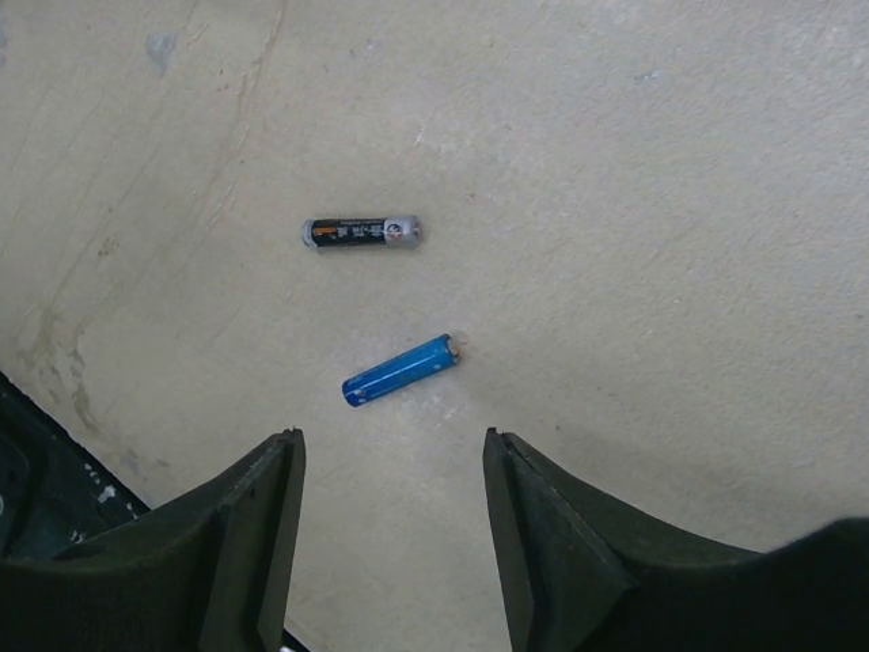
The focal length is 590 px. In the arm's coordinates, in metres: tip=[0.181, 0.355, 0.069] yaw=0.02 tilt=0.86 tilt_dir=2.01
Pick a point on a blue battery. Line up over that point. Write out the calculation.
Blue battery: pixel (399, 371)
Spot straight below the gripper: (467, 405)
Gap right in the image ≈ -0.021 m
Gap up in the image ≈ 0.011 m
Image right, in the arm's axes = (cos(yaw), sin(yaw)) = (cos(0.02), sin(0.02)) = (1.000, 0.020)
Image up, in the arm's axes = (-sin(yaw), cos(yaw)) = (-0.020, 1.000)
Move = gap right · image right + gap up · image up = -0.021 · (1.000, 0.020) + 0.011 · (-0.020, 1.000) = (-0.021, 0.011) m
New position = tip + move = (0.181, 0.355) + (-0.021, 0.011) = (0.160, 0.366) m
Distance to move = √((-0.021)² + 0.011²) = 0.024 m
Lined up before the move (within 0.02 m)? 0.024 ≥ 0.02, so no
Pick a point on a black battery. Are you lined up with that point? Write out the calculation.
Black battery: pixel (361, 232)
Spot straight below the gripper: (467, 405)
Gap right in the image ≈ -0.033 m
Gap up in the image ≈ 0.058 m
Image right, in the arm's axes = (cos(yaw), sin(yaw)) = (cos(0.02), sin(0.02)) = (1.000, 0.020)
Image up, in the arm's axes = (-sin(yaw), cos(yaw)) = (-0.020, 1.000)
Move = gap right · image right + gap up · image up = -0.033 · (1.000, 0.020) + 0.058 · (-0.020, 1.000) = (-0.034, 0.057) m
New position = tip + move = (0.181, 0.355) + (-0.034, 0.057) = (0.147, 0.412) m
Distance to move = √((-0.034)² + 0.057²) = 0.066 m
Lined up (within 0.02 m)? 0.066 ≥ 0.02, so no
